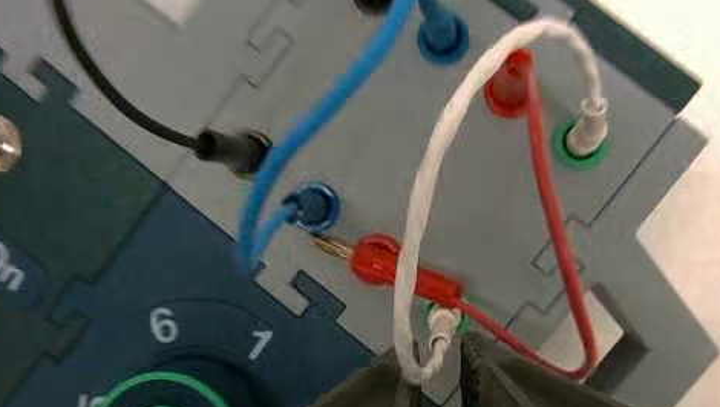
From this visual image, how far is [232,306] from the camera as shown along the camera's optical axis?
0.605ft

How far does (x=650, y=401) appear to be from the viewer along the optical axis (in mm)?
163

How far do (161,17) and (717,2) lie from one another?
0.655ft

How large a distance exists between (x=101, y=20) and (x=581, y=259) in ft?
0.491

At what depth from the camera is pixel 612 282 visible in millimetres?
166

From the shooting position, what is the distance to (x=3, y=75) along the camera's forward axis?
0.199 metres

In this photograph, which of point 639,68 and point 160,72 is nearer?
point 639,68

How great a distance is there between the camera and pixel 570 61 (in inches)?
6.65

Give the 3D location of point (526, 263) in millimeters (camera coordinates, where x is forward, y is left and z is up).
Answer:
(170, -44, -16)

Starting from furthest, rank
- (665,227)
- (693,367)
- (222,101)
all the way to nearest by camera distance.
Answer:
(665,227), (222,101), (693,367)

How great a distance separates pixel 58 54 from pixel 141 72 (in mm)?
26

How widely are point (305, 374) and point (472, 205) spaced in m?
0.065

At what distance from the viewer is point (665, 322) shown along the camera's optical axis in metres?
0.163

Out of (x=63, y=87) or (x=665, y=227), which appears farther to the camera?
(x=665, y=227)

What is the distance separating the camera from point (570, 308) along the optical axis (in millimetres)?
167

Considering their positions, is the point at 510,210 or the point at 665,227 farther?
the point at 665,227

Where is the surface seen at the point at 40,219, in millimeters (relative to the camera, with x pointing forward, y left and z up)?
(196, 92, -5)

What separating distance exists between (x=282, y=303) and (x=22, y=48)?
107 mm

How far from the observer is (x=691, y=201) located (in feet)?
0.794

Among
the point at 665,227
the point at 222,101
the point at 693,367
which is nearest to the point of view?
the point at 693,367

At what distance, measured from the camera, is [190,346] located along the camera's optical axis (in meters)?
0.186

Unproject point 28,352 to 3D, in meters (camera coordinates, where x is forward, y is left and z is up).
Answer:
(0.195, 0.097, -0.044)
